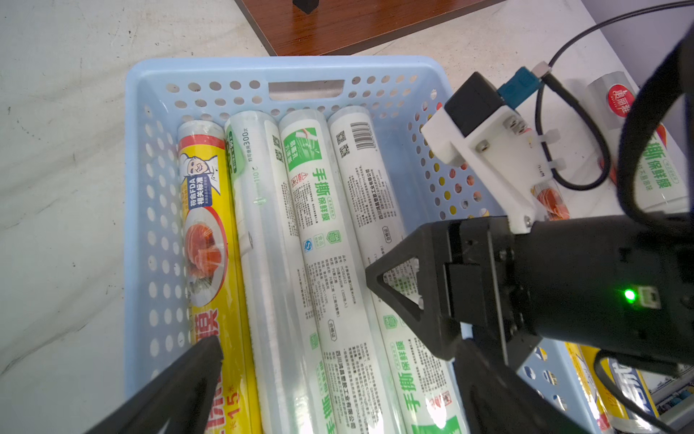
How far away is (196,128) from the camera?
0.684 ft

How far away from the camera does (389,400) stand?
17.0 cm

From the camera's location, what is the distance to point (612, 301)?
9.6 centimetres

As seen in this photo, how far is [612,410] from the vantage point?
23.1cm

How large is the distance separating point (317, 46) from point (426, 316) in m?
0.309

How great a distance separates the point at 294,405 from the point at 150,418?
0.120 meters

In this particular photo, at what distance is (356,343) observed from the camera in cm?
17.4

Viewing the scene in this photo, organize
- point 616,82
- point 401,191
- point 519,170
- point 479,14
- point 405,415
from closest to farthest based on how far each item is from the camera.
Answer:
point 519,170
point 405,415
point 401,191
point 616,82
point 479,14

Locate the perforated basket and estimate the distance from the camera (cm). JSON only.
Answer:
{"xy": [136, 188], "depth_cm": 14.6}

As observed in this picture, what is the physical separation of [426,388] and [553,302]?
107 mm

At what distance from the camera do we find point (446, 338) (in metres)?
0.137

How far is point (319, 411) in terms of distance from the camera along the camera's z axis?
0.524 feet

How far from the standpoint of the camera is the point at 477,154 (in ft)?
0.490

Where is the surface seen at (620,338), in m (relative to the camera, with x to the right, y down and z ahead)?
(0.110, 0.046, 0.096)

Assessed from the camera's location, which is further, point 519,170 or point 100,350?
point 100,350

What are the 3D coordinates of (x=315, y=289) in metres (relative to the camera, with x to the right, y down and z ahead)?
(-0.021, 0.055, 0.190)

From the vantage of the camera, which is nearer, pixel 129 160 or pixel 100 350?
pixel 129 160
